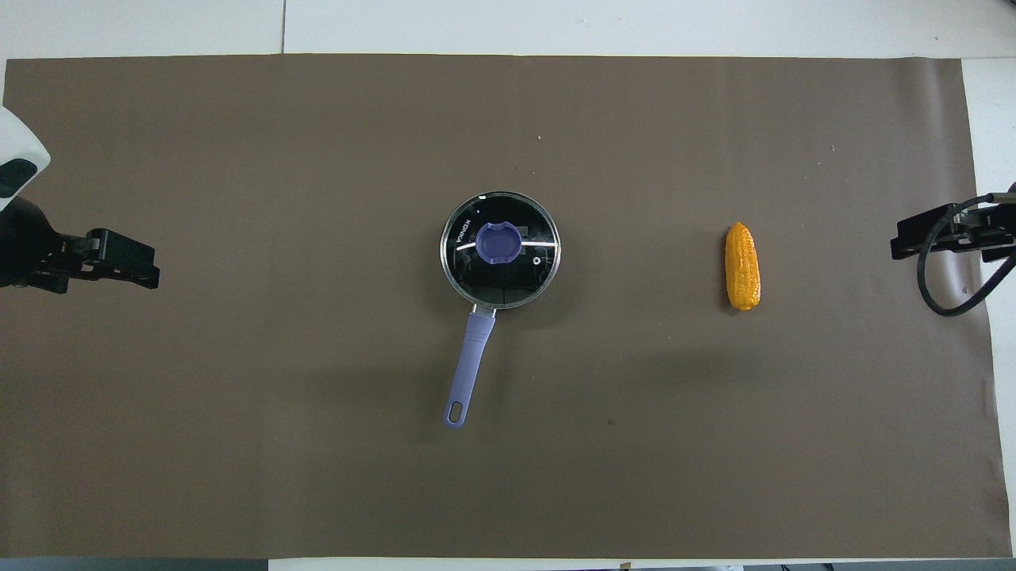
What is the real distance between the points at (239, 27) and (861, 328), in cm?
112.1
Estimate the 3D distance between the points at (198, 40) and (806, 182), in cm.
103.0
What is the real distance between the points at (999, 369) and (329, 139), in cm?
111.4
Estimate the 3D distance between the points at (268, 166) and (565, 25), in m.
0.54
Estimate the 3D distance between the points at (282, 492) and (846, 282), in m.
0.93
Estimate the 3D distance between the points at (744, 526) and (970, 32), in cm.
89.7
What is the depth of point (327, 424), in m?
0.84
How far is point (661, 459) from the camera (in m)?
0.83
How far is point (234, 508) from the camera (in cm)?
81.1
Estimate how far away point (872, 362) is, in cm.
84.4
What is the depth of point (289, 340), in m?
0.84
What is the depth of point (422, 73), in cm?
89.3
